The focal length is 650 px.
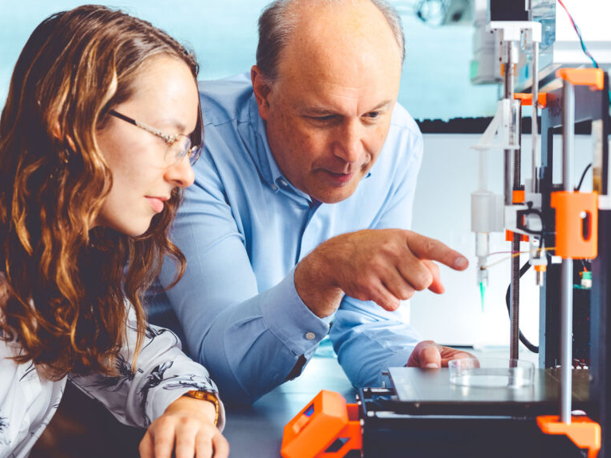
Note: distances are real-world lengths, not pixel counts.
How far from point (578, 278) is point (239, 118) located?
83 centimetres

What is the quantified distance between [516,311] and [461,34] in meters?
1.71

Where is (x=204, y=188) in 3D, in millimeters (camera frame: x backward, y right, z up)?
(-1380, -214, 85)

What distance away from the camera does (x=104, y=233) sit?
45.9 inches

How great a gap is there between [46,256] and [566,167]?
0.71 metres

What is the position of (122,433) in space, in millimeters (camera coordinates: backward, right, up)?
(-1112, -310, -348)

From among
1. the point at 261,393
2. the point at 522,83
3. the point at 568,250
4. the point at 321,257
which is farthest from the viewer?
the point at 522,83

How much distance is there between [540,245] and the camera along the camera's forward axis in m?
0.87

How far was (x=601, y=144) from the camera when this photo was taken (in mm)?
826

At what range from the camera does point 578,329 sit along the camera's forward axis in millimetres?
1017

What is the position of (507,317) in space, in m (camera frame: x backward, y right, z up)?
(-2.15, 0.66, -0.29)

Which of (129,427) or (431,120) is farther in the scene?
(431,120)

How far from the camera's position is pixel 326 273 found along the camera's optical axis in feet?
3.19

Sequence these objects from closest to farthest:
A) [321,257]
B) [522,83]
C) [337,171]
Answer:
[321,257], [337,171], [522,83]

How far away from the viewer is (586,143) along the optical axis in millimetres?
2149

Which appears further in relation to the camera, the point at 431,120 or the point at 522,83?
the point at 431,120

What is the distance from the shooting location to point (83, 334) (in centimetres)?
109

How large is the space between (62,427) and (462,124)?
1705 millimetres

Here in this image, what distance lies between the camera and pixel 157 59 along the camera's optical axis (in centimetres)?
101

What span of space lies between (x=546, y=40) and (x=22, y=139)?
126 centimetres

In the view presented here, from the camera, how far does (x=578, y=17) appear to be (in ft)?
5.35

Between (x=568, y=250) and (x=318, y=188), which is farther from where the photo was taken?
(x=318, y=188)

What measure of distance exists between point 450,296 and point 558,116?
4.22ft
